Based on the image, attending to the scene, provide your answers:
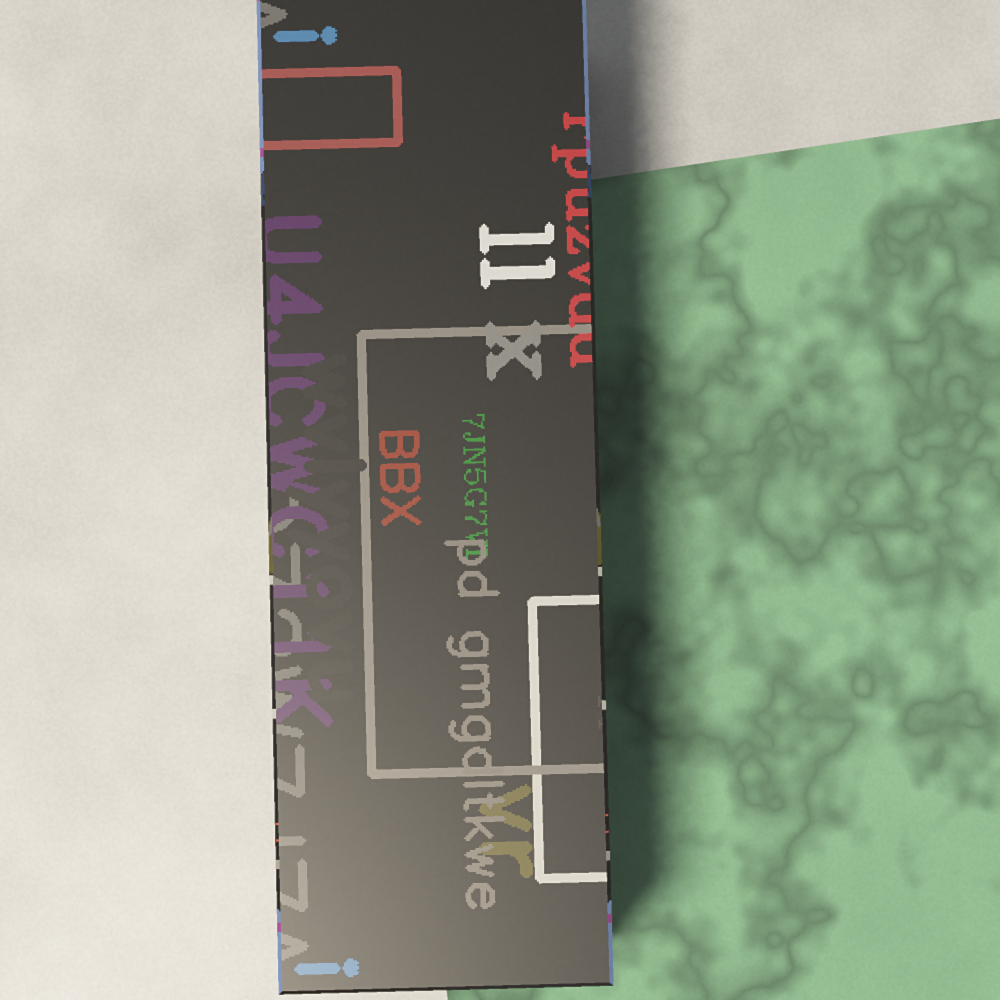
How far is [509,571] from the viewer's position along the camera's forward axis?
0.55m

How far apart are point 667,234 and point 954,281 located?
64 millimetres

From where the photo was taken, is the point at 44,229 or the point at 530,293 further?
the point at 44,229

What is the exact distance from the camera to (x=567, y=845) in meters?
0.55

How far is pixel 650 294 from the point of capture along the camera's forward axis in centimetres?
62.9

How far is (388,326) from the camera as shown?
556 mm

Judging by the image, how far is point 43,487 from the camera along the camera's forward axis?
2.056 feet

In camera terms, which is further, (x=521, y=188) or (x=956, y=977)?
(x=956, y=977)

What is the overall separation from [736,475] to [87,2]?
0.18 meters

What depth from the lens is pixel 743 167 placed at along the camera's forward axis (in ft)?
2.07

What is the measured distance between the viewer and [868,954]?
2.040 feet

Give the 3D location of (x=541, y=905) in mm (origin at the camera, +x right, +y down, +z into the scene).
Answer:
(8, 79, 550)

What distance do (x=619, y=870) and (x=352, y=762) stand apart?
95mm

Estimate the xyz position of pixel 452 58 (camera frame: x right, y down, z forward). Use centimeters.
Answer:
(-0.9, -8.7, 55.9)

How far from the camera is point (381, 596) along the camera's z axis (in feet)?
1.82

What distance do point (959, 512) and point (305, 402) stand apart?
0.519 ft

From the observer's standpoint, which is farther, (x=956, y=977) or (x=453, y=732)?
(x=956, y=977)
